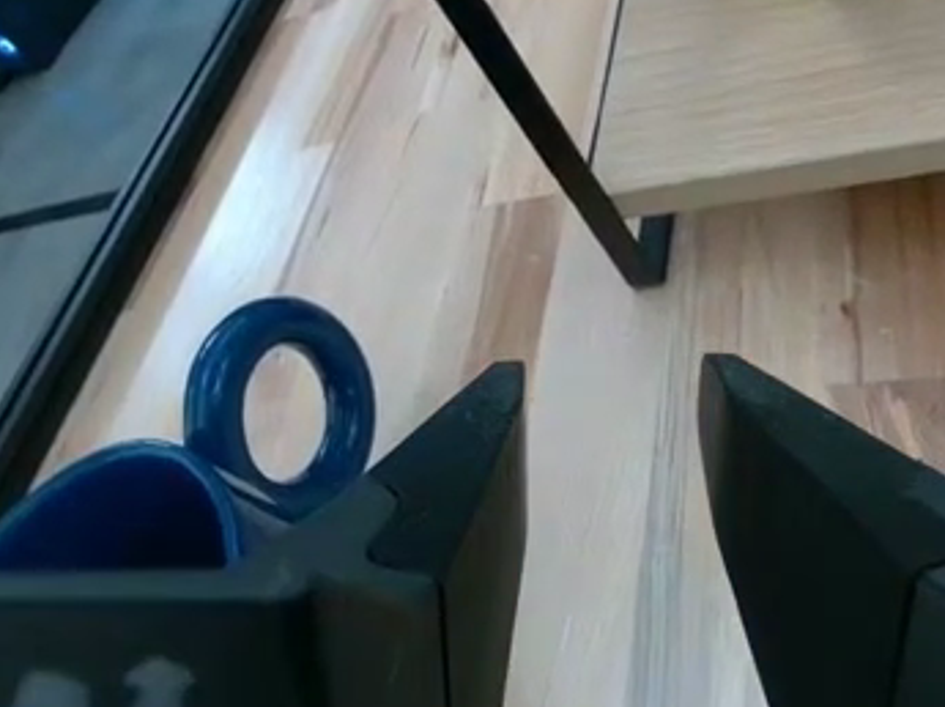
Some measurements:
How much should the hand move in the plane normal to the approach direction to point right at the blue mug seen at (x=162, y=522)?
10.0 centimetres left, 8.3 centimetres down
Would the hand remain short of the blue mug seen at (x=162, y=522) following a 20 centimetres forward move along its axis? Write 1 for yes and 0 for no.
0
